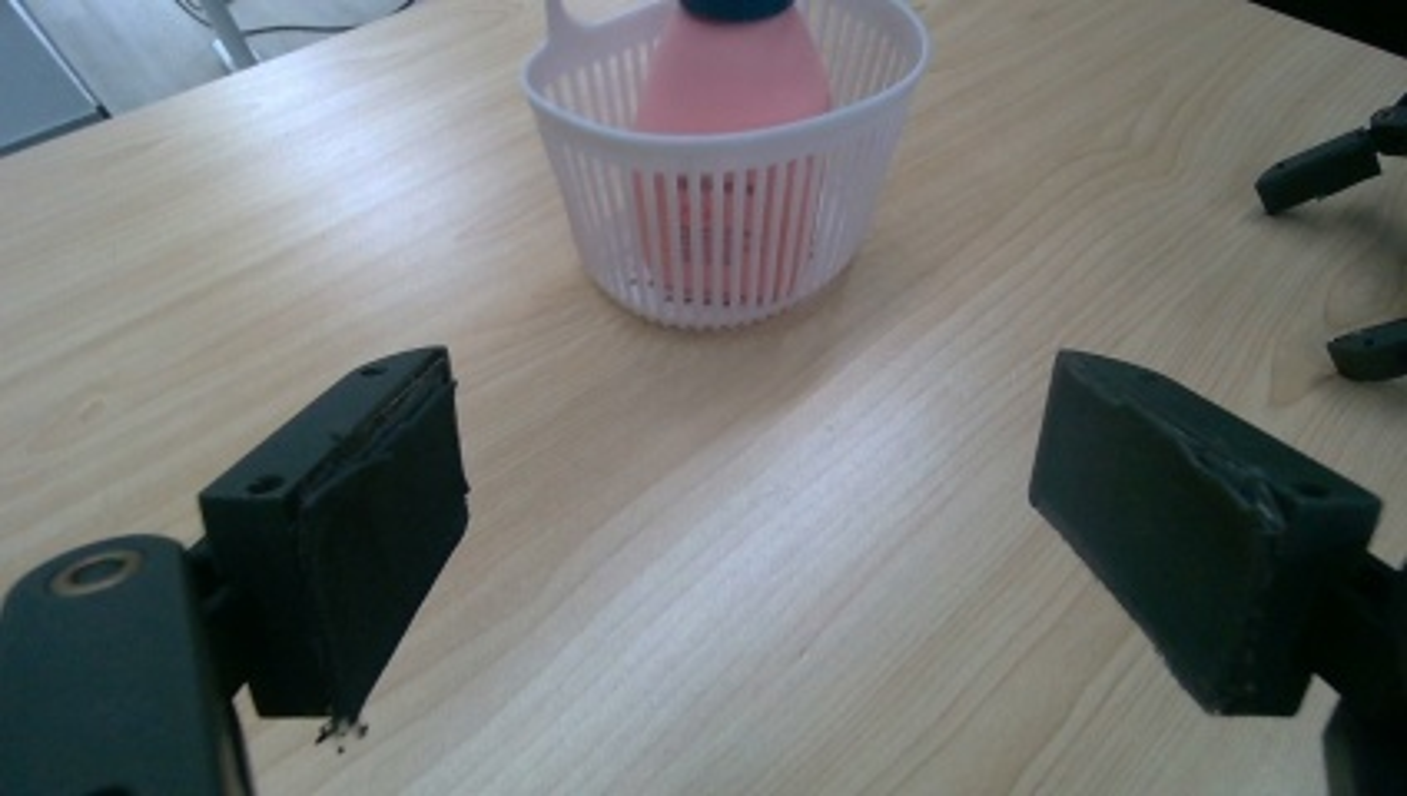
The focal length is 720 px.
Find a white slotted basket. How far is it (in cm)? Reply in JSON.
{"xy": [721, 220], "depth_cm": 24.4}
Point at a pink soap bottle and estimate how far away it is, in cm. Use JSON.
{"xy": [735, 74], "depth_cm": 22.7}
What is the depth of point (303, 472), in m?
0.069
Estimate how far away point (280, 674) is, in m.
0.071
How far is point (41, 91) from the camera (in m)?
1.350
